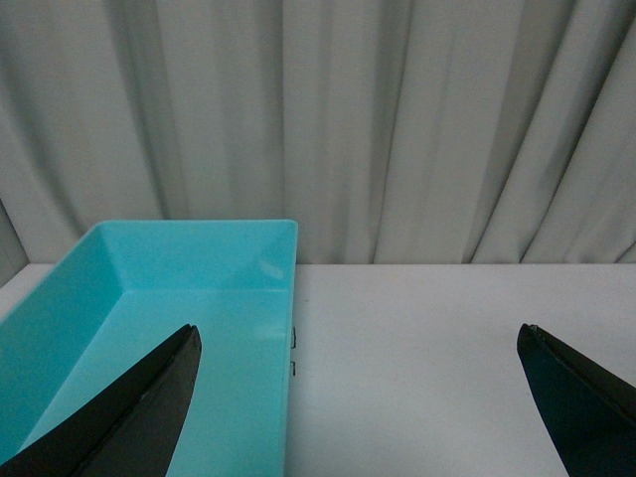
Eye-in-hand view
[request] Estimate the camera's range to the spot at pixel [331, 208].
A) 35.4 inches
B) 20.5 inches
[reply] B
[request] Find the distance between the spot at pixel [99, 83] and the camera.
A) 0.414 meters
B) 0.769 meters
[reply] A
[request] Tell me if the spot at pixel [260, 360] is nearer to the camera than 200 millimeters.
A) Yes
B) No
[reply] B
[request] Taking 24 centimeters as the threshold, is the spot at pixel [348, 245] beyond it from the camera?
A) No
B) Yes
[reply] B
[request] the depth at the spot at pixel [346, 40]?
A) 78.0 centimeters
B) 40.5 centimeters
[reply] B
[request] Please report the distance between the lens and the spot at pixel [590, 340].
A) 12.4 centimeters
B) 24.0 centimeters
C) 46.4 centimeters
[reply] C
